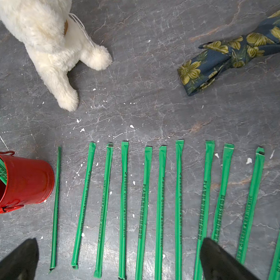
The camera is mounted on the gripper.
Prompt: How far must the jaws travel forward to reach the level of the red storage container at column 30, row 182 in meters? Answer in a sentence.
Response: Measured along the approach axis, the fingertips are short of the red storage container at column 30, row 182 by 0.190 meters.

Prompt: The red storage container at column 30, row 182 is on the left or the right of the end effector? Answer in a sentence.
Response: The red storage container at column 30, row 182 lies to the gripper's left.

